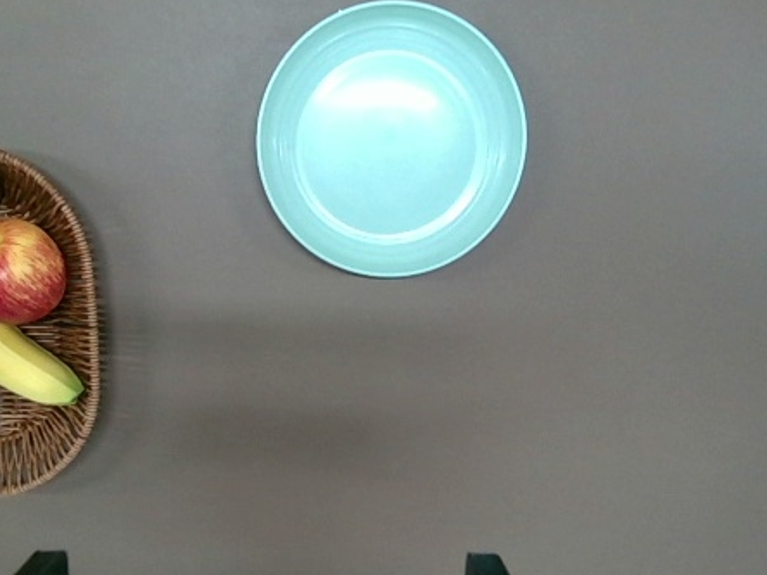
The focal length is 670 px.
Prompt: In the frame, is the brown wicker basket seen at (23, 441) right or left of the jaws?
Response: left

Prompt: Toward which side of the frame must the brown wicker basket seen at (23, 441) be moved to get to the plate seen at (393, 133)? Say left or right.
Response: right

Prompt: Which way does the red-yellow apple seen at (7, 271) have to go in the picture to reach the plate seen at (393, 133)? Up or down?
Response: up

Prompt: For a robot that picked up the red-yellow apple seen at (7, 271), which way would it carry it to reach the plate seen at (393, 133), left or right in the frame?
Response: right

